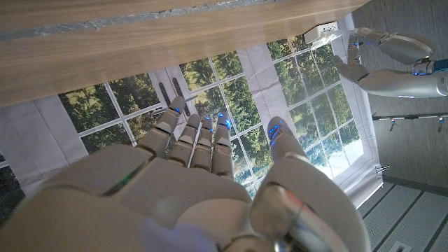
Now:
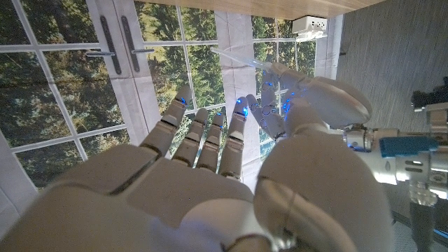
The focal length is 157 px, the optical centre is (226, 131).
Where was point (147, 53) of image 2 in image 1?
[193, 99]
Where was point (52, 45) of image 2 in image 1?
[132, 113]
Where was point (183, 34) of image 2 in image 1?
[216, 76]
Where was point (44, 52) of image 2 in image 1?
[127, 120]
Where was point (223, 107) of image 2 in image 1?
[261, 126]
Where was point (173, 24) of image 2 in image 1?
[208, 72]
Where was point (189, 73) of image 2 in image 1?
[227, 105]
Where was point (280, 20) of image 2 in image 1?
[292, 38]
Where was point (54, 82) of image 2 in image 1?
[135, 141]
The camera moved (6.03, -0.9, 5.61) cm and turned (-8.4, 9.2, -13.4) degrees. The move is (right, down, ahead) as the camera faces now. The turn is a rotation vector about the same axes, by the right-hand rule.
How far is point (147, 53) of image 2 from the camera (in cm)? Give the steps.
In image 1: (193, 99)
Lens distortion: small, but non-square pixels can throw off triangulation
Estimated depth ≈ 43.9 cm
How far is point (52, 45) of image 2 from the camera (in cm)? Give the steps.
In image 1: (132, 113)
Lens distortion: small, but non-square pixels can throw off triangulation
Estimated depth ≈ 35.4 cm
